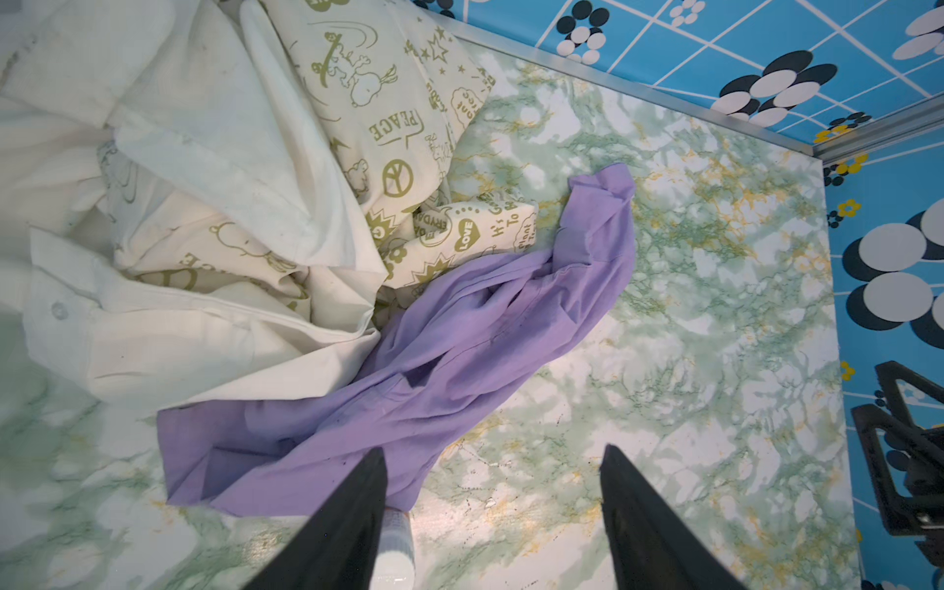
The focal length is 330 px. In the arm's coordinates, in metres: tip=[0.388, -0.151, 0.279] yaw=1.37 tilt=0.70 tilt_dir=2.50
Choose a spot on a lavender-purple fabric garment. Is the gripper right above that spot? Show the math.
Lavender-purple fabric garment: at (486, 353)
Going straight down, the gripper lands at: (415, 383)
Offset right in the picture: about 0.075 m
Offset up in the picture: about 0.015 m
Picture right, in the arm's axes = (cos(yaw), sin(yaw)) = (cos(1.37), sin(1.37)) = (0.199, 0.980)
Picture up, in the arm's axes = (-sin(yaw), cos(yaw)) = (-0.980, 0.199)
Move = offset right * picture right + offset up * picture up = 0.075 * (0.199, 0.980) + 0.015 * (-0.980, 0.199) = (0.000, 0.076) m
New position = tip + move = (0.388, -0.151) + (0.000, 0.076) = (0.388, -0.075) m
Length of the move = sqrt(0.000^2 + 0.076^2) = 0.076 m
Lined up (within 0.02 m)? 0.076 >= 0.02, so no
